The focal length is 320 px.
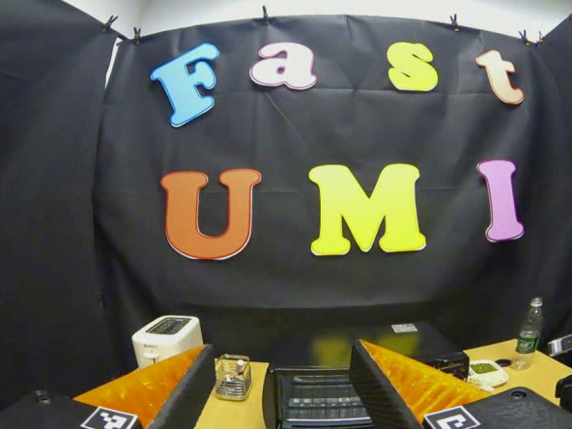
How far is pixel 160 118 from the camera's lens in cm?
92.3

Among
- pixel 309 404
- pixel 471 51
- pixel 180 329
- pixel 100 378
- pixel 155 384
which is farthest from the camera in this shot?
pixel 471 51

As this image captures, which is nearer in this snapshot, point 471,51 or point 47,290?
point 47,290

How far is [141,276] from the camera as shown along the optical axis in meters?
0.834

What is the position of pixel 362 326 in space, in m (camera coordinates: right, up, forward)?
(0.207, -0.342, 0.767)

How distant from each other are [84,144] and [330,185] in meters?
0.765

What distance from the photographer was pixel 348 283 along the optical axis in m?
0.795

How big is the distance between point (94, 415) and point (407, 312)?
838 millimetres

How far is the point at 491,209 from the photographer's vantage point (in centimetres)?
77.1

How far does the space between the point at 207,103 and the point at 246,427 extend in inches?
39.72

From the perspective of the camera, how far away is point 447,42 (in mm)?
862

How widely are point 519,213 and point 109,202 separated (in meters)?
1.275

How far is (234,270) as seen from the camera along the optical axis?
823 mm

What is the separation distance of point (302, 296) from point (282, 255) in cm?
13.6

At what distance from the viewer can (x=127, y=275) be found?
85.6 centimetres

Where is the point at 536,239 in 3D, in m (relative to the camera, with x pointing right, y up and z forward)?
(0.808, -0.091, 0.752)

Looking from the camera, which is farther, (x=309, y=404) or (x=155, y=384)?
(x=309, y=404)

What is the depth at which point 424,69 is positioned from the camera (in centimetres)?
88.1

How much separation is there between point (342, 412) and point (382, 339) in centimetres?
16.7

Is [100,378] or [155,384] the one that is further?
[100,378]

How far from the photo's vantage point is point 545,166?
758mm

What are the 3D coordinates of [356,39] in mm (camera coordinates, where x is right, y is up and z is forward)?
(248, 706, 913)

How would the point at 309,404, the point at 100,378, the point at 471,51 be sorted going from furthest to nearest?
the point at 471,51
the point at 100,378
the point at 309,404
